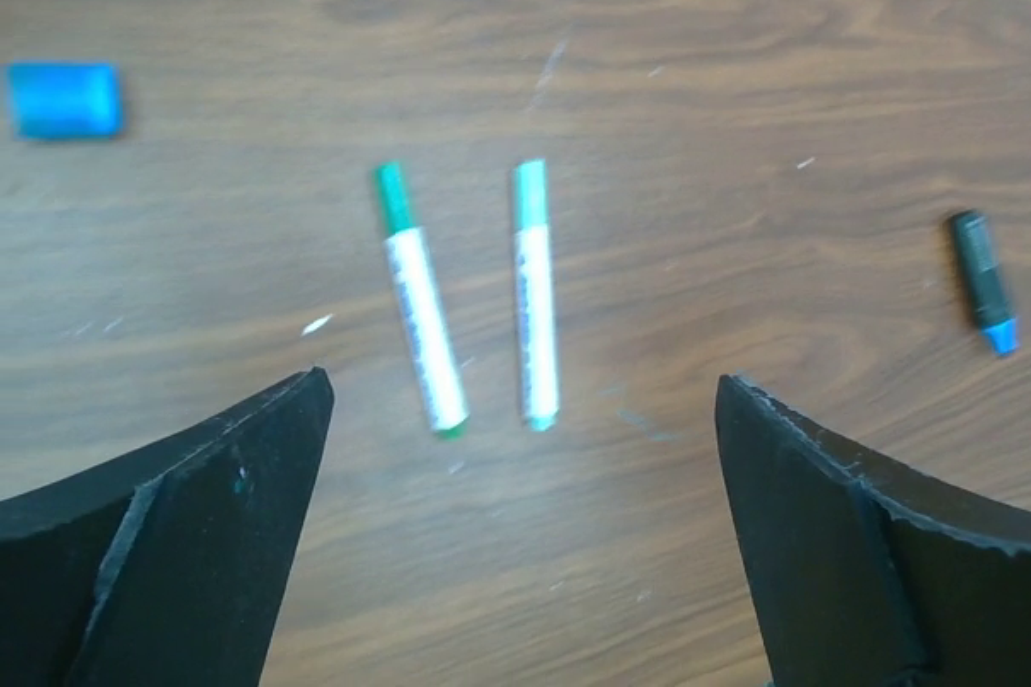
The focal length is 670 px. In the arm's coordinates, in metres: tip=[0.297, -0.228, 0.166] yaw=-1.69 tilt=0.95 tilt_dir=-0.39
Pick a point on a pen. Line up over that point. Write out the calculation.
Pen: at (406, 251)
Going straight down, the gripper lands at: (409, 357)
Error right in the image ≈ -0.003 m
Error up in the image ≈ 0.045 m
Image right, in the arm's axes = (cos(yaw), sin(yaw)) = (cos(-1.69), sin(-1.69)) = (-0.119, -0.993)
Image up, in the arm's axes = (-sin(yaw), cos(yaw)) = (0.993, -0.119)
Move = error right × image right + error up × image up = -0.003 × (-0.119, -0.993) + 0.045 × (0.993, -0.119) = (0.045, -0.002) m
Goal = tip + move = (0.297, -0.228) + (0.045, -0.002) = (0.342, -0.230) m
Length of the move = √(0.045² + (-0.002)²) = 0.045 m
Lined up already (within 0.02 m)? 0.045 ≥ 0.02, so no
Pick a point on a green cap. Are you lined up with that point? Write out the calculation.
Green cap: at (387, 176)
Going straight down, the gripper lands at: (409, 357)
Error right in the image ≈ -0.012 m
Error up in the image ≈ 0.077 m
Image right, in the arm's axes = (cos(yaw), sin(yaw)) = (cos(-1.69), sin(-1.69)) = (-0.119, -0.993)
Image up, in the arm's axes = (-sin(yaw), cos(yaw)) = (0.993, -0.119)
Move = error right × image right + error up × image up = -0.012 × (-0.119, -0.993) + 0.077 × (0.993, -0.119) = (0.078, 0.003) m
Goal = tip + move = (0.297, -0.228) + (0.078, 0.003) = (0.375, -0.225) m
Length of the move = √(0.078² + 0.003²) = 0.078 m
Lined up (within 0.02 m)? 0.078 ≥ 0.02, so no
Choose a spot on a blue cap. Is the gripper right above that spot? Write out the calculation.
Blue cap: at (62, 99)
Going straight down, the gripper lands at: (409, 357)
Error right in the image ≈ -0.127 m
Error up in the image ≈ 0.094 m
Image right, in the arm's axes = (cos(yaw), sin(yaw)) = (cos(-1.69), sin(-1.69)) = (-0.119, -0.993)
Image up, in the arm's axes = (-sin(yaw), cos(yaw)) = (0.993, -0.119)
Move = error right × image right + error up × image up = -0.127 × (-0.119, -0.993) + 0.094 × (0.993, -0.119) = (0.108, 0.115) m
Goal = tip + move = (0.297, -0.228) + (0.108, 0.115) = (0.405, -0.113) m
Length of the move = √(0.108² + 0.115²) = 0.158 m
Lined up (within 0.02 m)? 0.158 ≥ 0.02, so no
